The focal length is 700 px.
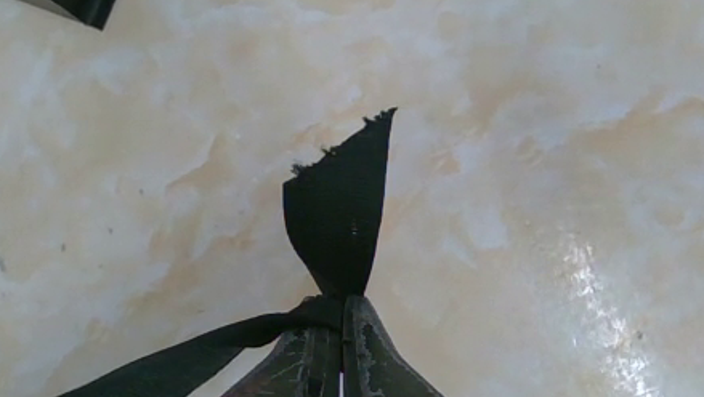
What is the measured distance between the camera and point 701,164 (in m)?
0.227

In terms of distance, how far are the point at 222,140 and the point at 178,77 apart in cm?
2.9

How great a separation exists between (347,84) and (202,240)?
0.076 metres

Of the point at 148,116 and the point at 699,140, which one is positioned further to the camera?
the point at 148,116

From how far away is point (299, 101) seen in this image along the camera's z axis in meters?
0.249

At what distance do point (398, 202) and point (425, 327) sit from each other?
4.4cm

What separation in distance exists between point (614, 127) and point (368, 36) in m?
0.091

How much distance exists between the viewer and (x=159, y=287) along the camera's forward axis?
24.8cm

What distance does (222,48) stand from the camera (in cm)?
25.5

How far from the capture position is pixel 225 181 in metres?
0.249

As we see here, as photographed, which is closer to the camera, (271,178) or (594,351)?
(594,351)

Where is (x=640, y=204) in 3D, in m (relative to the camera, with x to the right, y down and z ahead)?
(0.096, 0.002, 0.228)

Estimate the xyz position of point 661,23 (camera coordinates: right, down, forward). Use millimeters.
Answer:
(105, -59, 234)

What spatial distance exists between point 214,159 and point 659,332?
0.163 metres

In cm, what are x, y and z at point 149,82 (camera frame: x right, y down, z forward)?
(-7.4, -4.3, 25.7)

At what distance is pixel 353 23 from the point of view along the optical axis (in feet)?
0.818

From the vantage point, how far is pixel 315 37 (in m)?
0.251

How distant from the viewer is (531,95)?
0.779 ft

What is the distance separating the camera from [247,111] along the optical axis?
0.251 m
